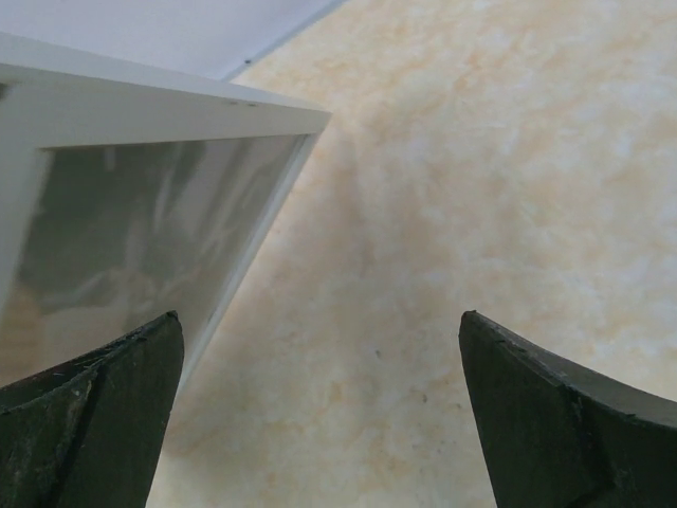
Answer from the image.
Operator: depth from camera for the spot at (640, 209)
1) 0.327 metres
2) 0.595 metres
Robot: 1)
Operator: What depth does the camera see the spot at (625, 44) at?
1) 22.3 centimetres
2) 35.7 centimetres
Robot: 2)
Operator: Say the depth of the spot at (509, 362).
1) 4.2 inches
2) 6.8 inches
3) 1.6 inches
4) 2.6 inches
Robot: 1)
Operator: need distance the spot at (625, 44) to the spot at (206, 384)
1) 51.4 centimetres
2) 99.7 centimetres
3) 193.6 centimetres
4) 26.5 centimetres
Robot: 1)
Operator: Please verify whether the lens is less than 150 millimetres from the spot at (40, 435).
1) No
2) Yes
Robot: 2)
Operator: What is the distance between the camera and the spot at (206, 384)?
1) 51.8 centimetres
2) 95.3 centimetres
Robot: 1)
